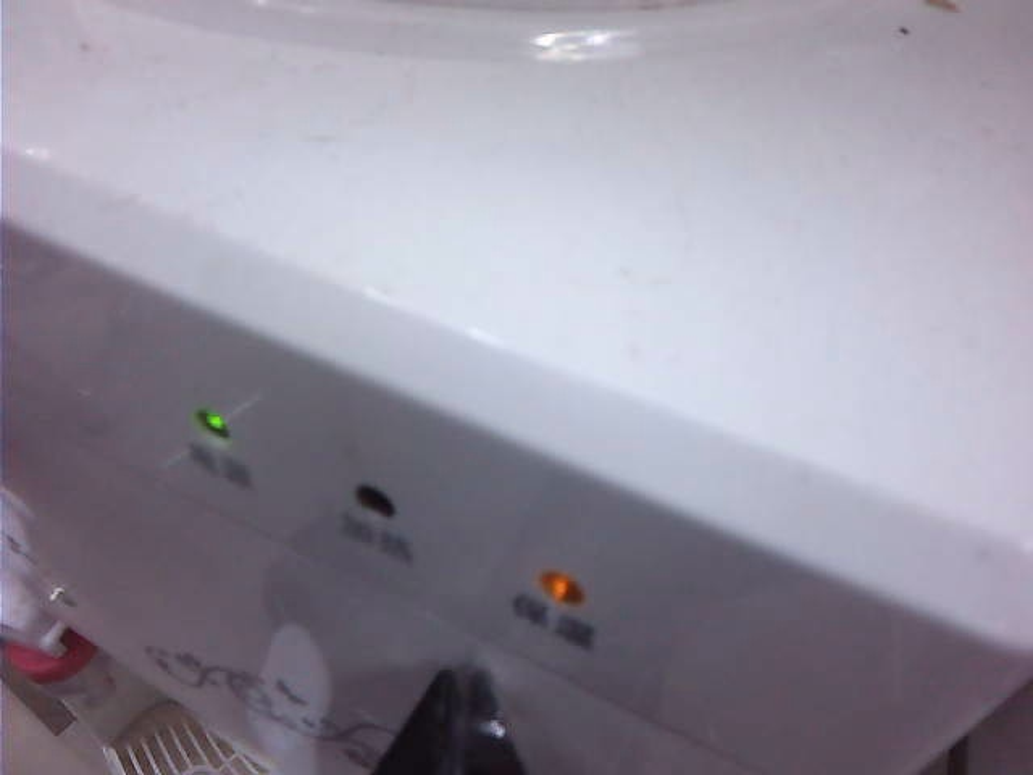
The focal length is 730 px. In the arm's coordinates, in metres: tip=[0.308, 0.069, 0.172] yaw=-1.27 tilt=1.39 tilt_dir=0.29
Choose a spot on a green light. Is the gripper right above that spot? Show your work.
Green light: pixel (213, 420)
Spot straight below the gripper: (456, 671)
Offset right in the image ~ -0.031 m
Offset up in the image ~ 0.018 m
Image right, in the arm's axes = (cos(yaw), sin(yaw)) = (cos(-1.27), sin(-1.27)) = (0.296, -0.955)
Image up, in the arm's axes = (-sin(yaw), cos(yaw)) = (0.955, 0.296)
Move = offset right * image right + offset up * image up = -0.031 * (0.296, -0.955) + 0.018 * (0.955, 0.296) = (0.008, 0.035) m
Goal = tip + move = (0.308, 0.069) + (0.008, 0.035) = (0.316, 0.104) m
Length of the move = sqrt(0.008**2 + 0.035**2) = 0.036 m
Lined up (within 0.02 m)? 0.036 >= 0.02, so no
